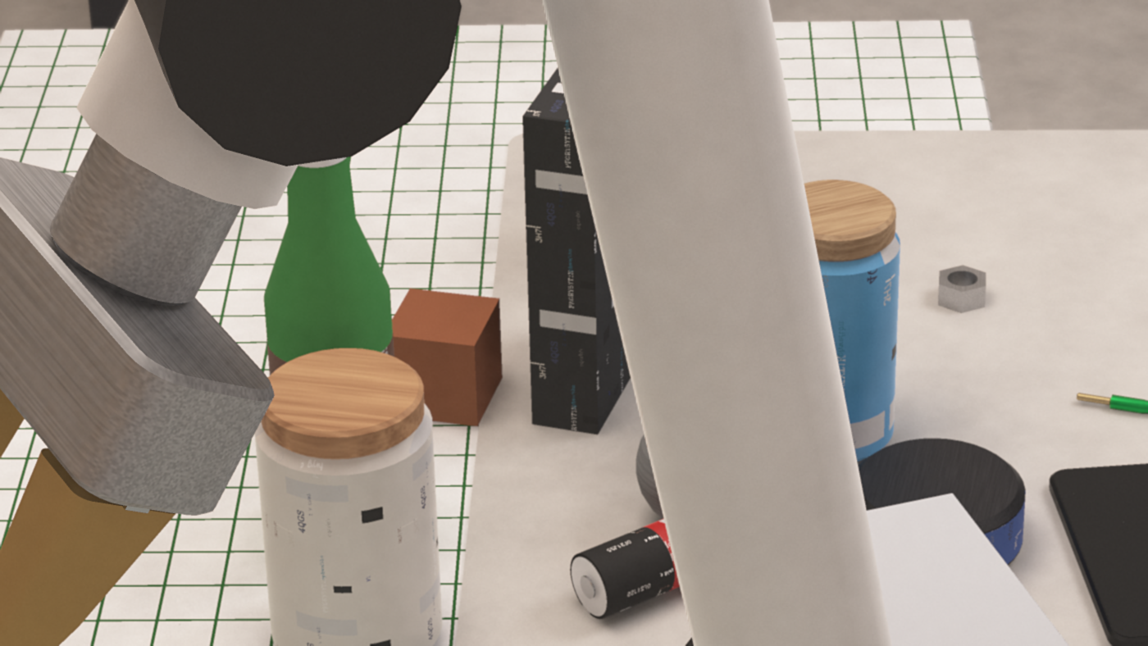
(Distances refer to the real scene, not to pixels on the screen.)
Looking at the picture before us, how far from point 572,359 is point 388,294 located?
156mm

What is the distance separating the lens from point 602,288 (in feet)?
5.42

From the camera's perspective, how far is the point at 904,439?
5.506ft

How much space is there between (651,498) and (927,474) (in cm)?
13.5

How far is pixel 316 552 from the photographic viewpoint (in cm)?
147.3

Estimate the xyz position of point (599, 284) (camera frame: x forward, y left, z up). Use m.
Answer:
(1.648, -0.013, 0.019)

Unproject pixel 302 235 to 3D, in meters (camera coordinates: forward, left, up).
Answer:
(1.514, 0.126, 0.040)

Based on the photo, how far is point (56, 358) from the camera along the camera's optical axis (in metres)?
1.03

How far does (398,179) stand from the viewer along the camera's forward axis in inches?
76.05

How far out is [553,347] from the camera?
1.67 metres

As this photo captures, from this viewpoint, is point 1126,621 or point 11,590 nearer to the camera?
point 11,590

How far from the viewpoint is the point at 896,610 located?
1403mm

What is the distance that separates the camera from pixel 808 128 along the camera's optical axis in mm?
1978

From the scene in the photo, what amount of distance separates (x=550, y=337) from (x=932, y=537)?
0.948ft

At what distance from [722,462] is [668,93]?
149 millimetres

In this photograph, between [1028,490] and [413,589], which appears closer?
[413,589]

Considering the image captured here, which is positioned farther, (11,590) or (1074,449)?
(1074,449)
